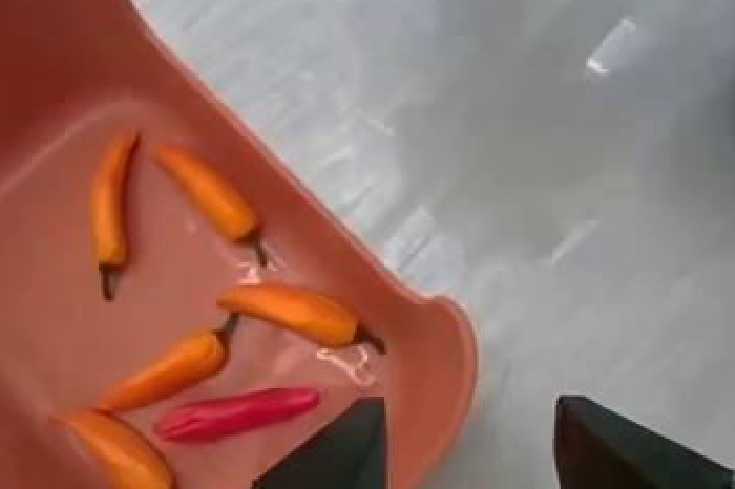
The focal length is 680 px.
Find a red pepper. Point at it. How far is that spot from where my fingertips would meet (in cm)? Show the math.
Where the fingertips would meet: pixel (469, 439), depth: about 11.0 cm
Red pepper: pixel (202, 420), depth: about 24.7 cm
Ahead = object depth - fingertip depth = 24.7 - 11.0 = 13.7 cm
Right of the fingertips: about -8.4 cm
Down from the fingertips: about 1.7 cm
Total distance = sqrt(ahead^2 + right^2 + down^2) = sqrt(13.7^2 + (-8.4)^2 + 1.7^2) = 16.2 cm
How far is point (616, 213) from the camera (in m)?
0.272
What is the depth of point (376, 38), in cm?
28.0
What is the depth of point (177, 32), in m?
0.278
